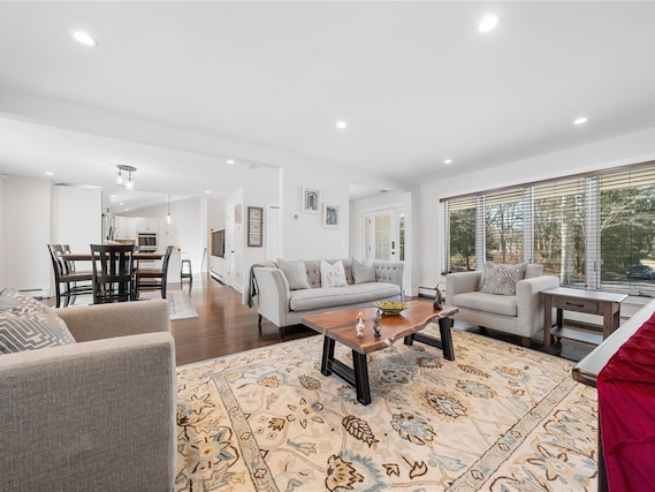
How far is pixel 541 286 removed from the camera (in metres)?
2.81

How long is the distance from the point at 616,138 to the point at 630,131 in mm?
158

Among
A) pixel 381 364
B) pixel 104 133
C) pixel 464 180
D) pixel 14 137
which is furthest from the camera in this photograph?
pixel 464 180

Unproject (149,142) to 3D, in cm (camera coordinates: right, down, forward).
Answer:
(-207, -121, 325)

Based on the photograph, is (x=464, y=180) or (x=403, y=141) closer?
(x=403, y=141)

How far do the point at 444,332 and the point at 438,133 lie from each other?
94.8 inches

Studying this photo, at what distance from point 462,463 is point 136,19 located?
3104 mm

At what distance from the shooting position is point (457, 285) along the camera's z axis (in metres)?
3.45

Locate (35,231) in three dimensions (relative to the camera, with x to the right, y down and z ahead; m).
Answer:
(-5.69, -0.29, 5.48)

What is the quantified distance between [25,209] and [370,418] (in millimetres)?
7376

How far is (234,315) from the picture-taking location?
4.07m

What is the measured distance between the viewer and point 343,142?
3.76 m

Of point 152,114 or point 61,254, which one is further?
point 61,254

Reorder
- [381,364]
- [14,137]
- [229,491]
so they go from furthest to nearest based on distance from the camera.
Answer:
1. [14,137]
2. [381,364]
3. [229,491]

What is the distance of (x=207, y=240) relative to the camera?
28.8 ft

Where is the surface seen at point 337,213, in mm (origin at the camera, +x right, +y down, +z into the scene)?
(193, -571, 4844)

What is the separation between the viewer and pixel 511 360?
93.8 inches

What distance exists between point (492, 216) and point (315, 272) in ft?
10.6

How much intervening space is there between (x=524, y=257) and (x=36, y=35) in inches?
231

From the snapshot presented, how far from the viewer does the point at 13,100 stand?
265 cm

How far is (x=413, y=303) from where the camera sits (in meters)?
2.81

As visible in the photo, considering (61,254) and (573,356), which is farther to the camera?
(61,254)

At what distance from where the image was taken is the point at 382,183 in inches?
213
